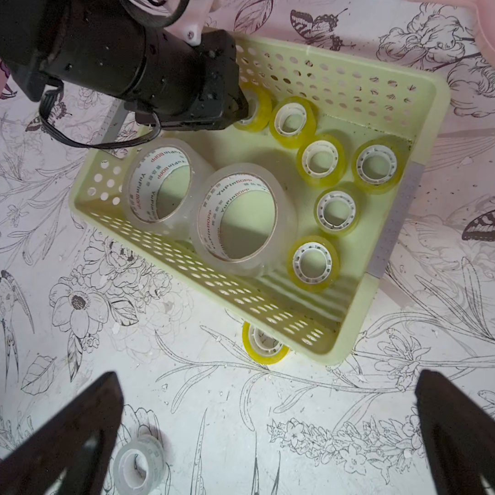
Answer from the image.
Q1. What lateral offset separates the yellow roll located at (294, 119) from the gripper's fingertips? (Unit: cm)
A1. 2.5 centimeters right.

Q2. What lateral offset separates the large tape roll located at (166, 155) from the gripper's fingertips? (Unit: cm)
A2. 11.9 centimeters left.

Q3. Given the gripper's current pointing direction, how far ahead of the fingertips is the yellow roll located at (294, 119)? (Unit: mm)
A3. 291 millimeters.

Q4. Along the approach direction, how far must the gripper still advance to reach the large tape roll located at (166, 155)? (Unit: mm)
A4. 278 millimeters.

